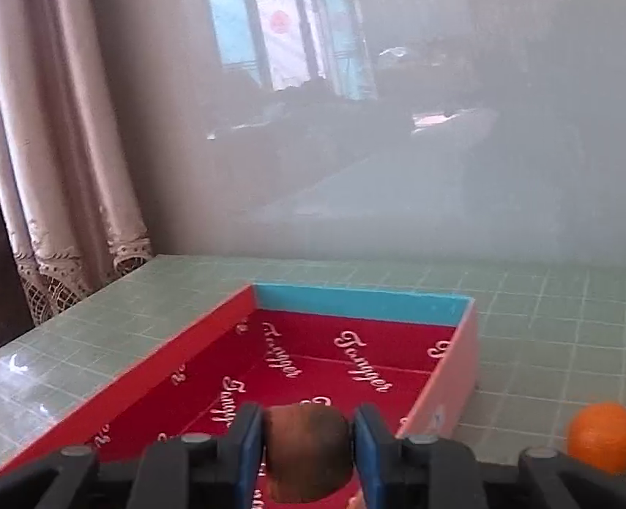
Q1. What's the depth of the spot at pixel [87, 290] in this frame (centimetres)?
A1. 73.6 cm

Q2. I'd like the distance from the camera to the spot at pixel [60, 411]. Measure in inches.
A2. 14.9 in

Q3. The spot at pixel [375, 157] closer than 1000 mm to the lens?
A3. Yes

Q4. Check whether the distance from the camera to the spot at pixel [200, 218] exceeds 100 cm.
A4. No

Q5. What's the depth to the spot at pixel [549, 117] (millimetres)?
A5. 459 mm

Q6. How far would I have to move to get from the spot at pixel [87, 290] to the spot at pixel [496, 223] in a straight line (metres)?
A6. 0.554 m

